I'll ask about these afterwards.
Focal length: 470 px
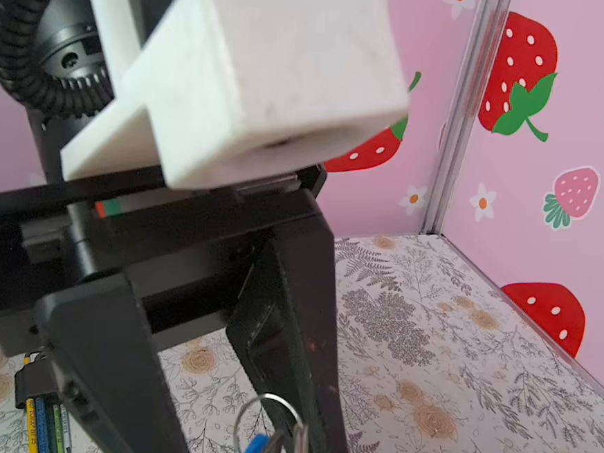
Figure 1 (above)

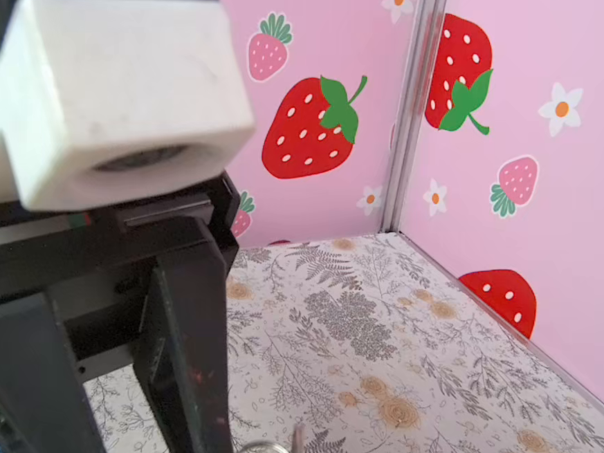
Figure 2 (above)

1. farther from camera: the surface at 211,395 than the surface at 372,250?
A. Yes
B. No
B
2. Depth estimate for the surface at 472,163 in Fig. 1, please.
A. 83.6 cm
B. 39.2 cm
A
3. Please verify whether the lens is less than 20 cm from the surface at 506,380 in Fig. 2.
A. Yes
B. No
B
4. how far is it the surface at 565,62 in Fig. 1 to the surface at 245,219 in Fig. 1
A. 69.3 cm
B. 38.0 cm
A
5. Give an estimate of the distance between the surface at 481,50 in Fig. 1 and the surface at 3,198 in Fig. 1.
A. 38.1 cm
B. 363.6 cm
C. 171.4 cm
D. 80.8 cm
D
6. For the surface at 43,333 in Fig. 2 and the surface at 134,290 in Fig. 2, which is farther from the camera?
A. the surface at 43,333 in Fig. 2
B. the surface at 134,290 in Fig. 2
B
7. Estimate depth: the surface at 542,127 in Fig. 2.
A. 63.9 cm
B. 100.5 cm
A
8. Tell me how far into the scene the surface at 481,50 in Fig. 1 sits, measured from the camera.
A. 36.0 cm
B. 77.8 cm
B
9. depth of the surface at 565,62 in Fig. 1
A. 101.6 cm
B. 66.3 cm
B
